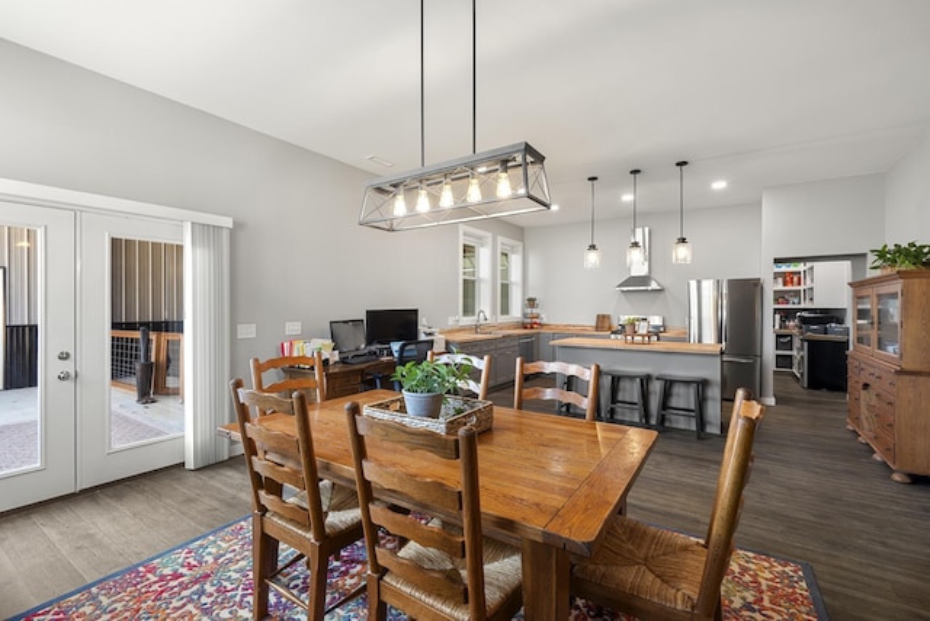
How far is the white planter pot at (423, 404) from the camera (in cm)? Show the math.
Edges: (402, 396), (443, 399)
Real size ≈ 18.3 cm
Size in the image = √((443 - 402)² + (399 - 396)²) = 41 px
Focal length ≈ 430 px
Distance = focal length × real size / size in the image = 430 × 18.3 / 41 = 191.9 cm
